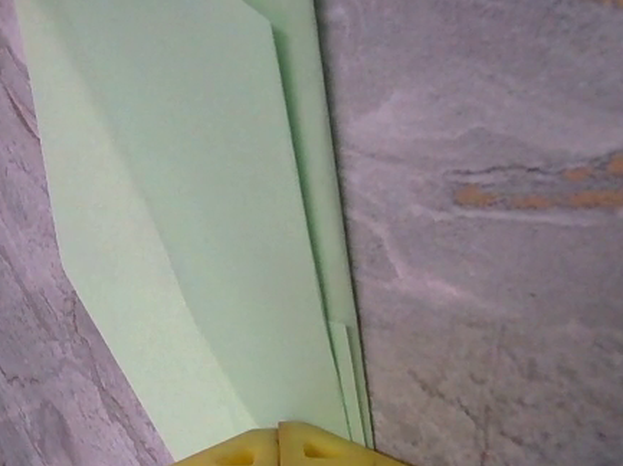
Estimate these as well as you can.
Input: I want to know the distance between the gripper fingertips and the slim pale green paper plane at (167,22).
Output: That's about 7.3 cm.
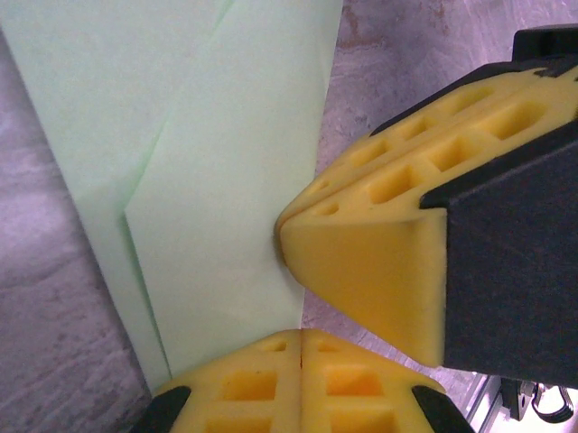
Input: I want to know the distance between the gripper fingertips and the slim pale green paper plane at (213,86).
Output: That's about 6.7 cm.
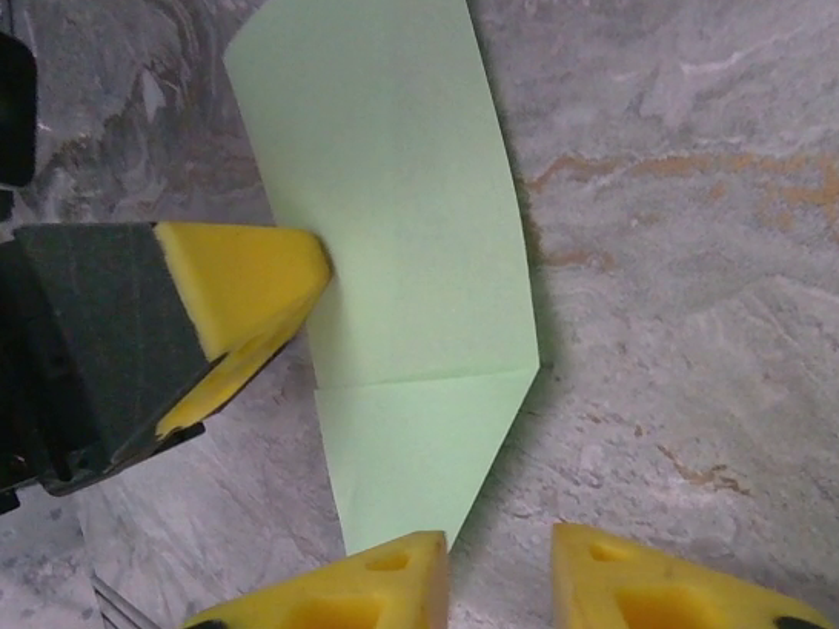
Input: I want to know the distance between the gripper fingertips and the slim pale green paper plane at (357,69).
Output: That's about 11.1 cm.
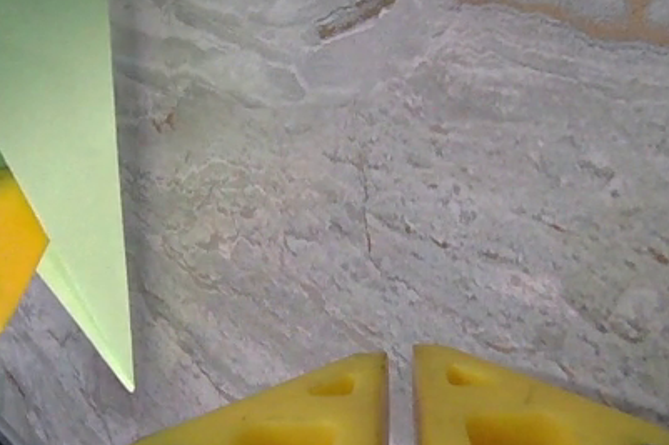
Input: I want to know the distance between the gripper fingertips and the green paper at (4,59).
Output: That's about 11.8 cm.
